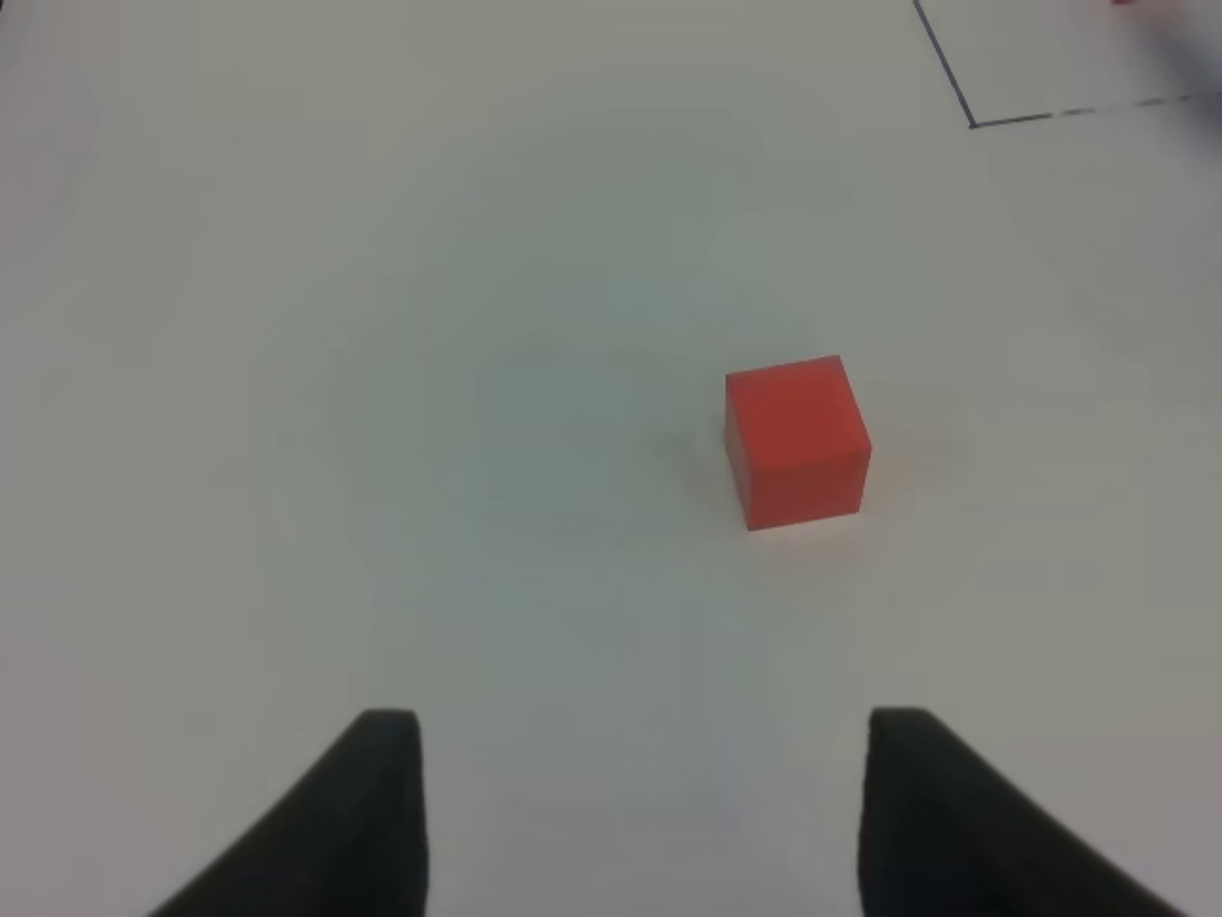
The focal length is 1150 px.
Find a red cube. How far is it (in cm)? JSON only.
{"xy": [799, 438], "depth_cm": 36.3}
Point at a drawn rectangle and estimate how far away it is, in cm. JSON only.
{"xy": [974, 121], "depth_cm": 51.0}
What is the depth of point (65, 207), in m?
0.50
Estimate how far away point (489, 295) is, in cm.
46.0
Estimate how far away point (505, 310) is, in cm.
45.5
